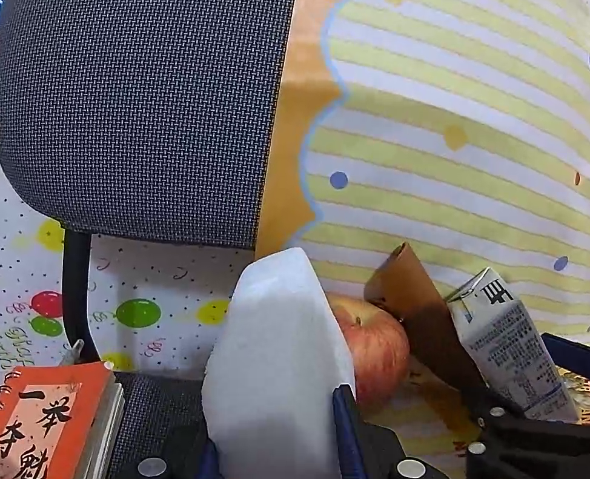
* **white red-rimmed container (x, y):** can't see any white red-rimmed container
* **orange notebook pixel:** (46, 430)
* **the surface at (77, 439) / the surface at (540, 329) distance:** 36.3 cm
* **the surface at (162, 255) distance to camera:** 37.0 cm
